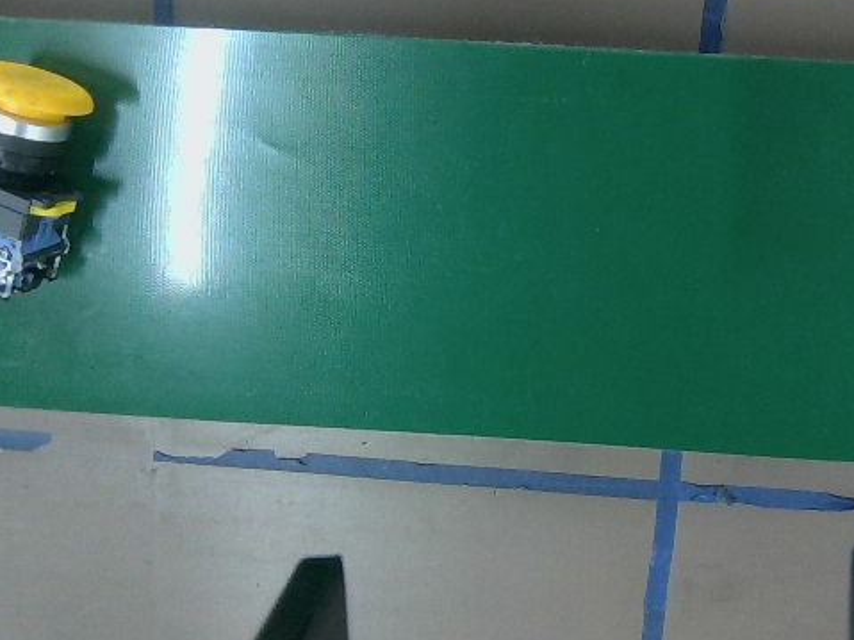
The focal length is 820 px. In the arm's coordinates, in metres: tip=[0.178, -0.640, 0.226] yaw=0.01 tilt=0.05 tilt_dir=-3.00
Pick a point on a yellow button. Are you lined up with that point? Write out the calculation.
Yellow button: pixel (25, 91)
Going straight down, the gripper lands at: (583, 384)
Gap right in the picture ≈ -0.195 m
Gap up in the picture ≈ 0.111 m
Picture right, in the arm's axes = (cos(yaw), sin(yaw)) = (cos(0.01), sin(0.01)) = (1.000, 0.010)
Picture up, in the arm's axes = (-sin(yaw), cos(yaw)) = (-0.010, 1.000)
Move = gap right * picture right + gap up * picture up = -0.195 * (1.000, 0.010) + 0.111 * (-0.010, 1.000) = (-0.196, 0.109) m
Goal = tip + move = (0.178, -0.640) + (-0.196, 0.109) = (-0.018, -0.531) m
Distance to move = sqrt((-0.196)^2 + 0.109^2) = 0.224 m
Lined up (within 0.02 m)? 0.224 >= 0.02, so no
